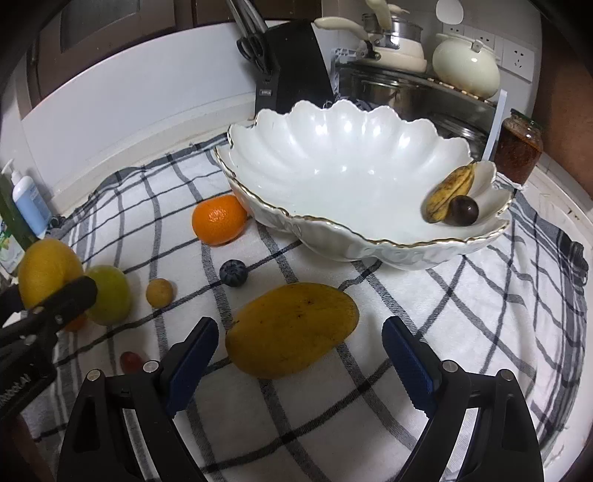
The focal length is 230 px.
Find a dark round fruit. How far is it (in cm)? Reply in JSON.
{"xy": [233, 271], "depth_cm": 16.0}
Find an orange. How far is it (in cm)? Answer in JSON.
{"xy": [219, 220], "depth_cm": 17.0}
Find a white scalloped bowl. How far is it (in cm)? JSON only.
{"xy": [344, 178], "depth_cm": 25.7}
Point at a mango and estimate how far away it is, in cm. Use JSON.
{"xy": [289, 327], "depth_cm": 11.0}
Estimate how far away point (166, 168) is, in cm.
29.8
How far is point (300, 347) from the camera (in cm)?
10.6
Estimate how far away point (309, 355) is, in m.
0.108
